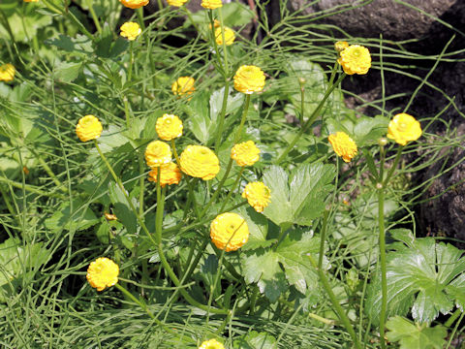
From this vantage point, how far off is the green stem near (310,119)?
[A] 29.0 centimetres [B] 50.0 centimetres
B
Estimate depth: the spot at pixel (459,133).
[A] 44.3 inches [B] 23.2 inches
B
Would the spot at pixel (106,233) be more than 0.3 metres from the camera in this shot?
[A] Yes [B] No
A
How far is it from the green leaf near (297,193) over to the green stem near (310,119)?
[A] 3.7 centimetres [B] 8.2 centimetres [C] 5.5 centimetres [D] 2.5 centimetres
C
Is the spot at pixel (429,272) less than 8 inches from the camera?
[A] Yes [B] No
B
